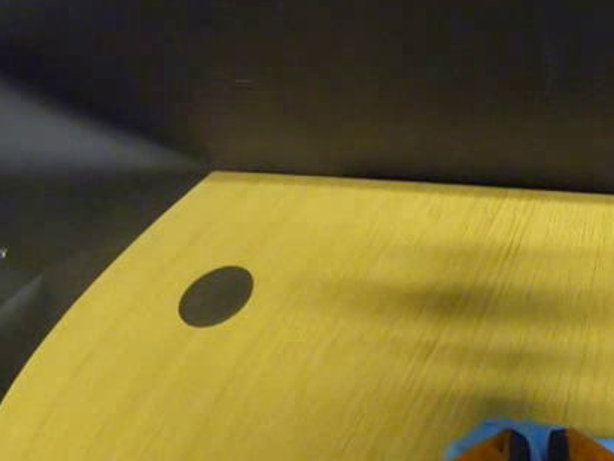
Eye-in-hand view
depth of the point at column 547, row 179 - 23.6 cm
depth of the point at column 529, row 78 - 17.8 cm
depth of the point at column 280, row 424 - 20.1 cm
